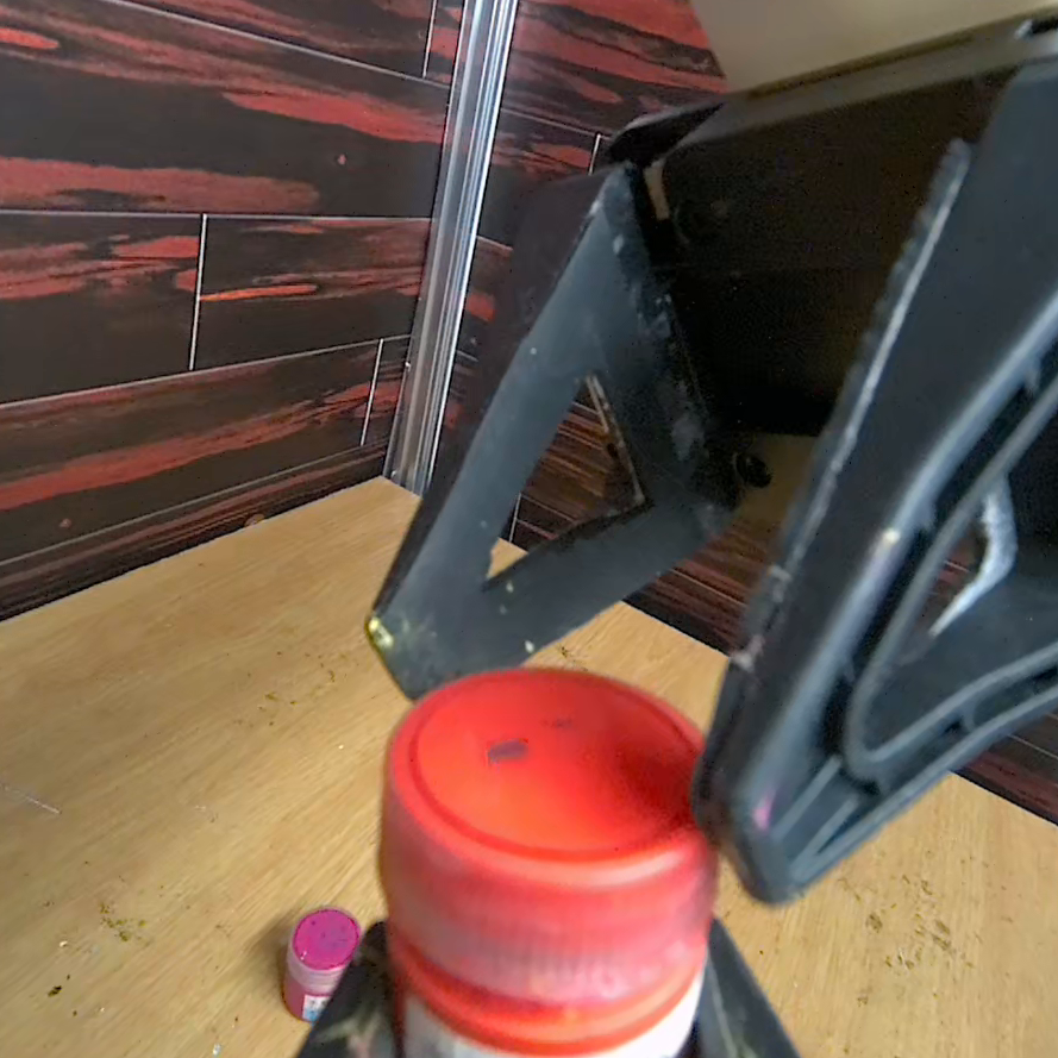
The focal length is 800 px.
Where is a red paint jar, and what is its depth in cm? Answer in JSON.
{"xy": [543, 844], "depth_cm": 6.6}
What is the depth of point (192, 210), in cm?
55.1
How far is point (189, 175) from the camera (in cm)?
53.7
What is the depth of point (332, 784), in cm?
48.7
